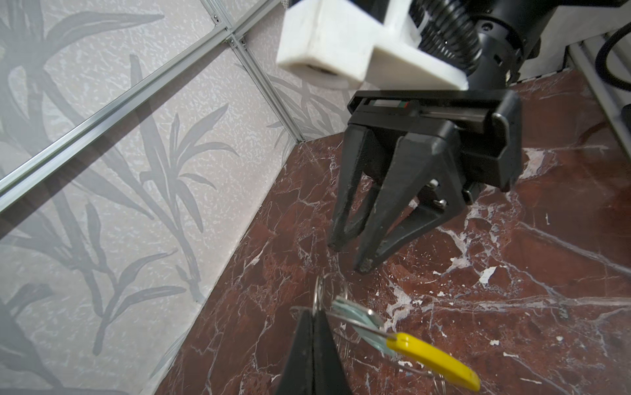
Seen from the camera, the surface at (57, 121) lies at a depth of 400mm.
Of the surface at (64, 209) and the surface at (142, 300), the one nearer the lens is the surface at (64, 209).
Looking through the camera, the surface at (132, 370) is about 459mm away.
